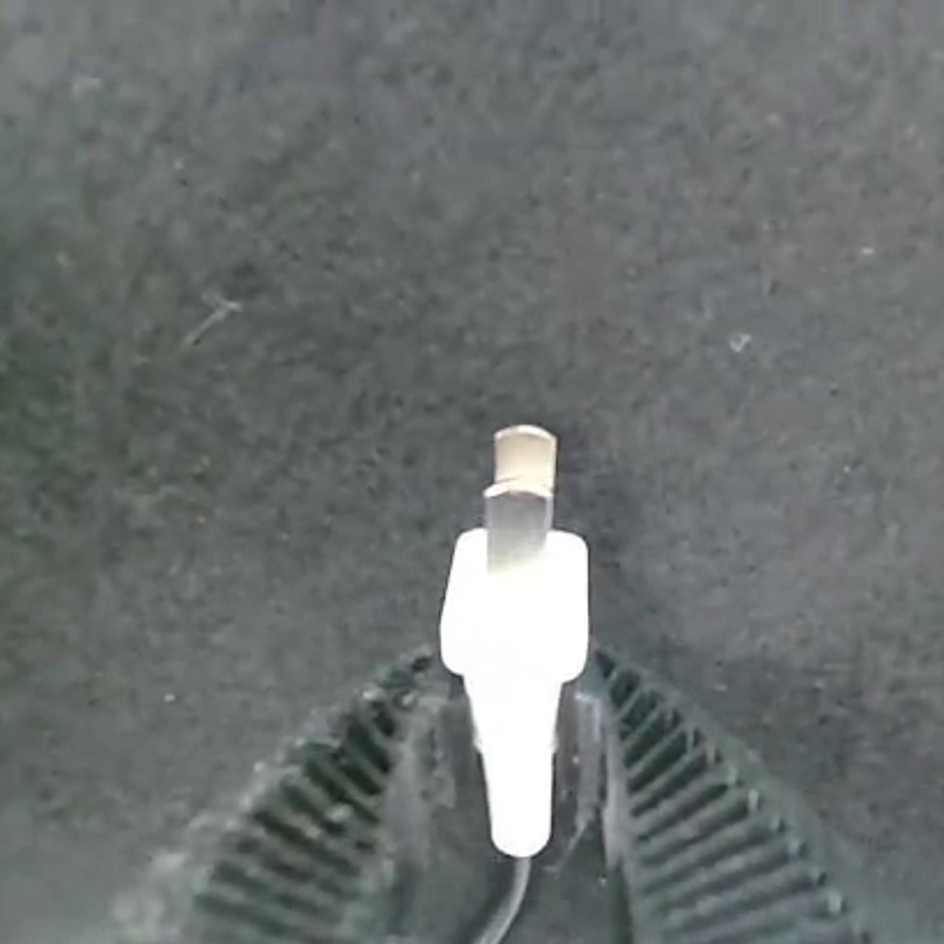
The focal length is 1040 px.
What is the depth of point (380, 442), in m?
0.112
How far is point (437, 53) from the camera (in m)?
0.099
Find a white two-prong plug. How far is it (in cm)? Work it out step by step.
Location: (517, 623)
Edge pixels: (439, 625), (586, 653)
Size in pixels = √((586 − 439)² + (653 − 625)²) = 150 px
True size ≈ 1.6 cm
Distance = focal length × true size ÷ size in pixels = 1040 × 1.6 ÷ 150 = 11.1 cm
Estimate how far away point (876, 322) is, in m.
0.107
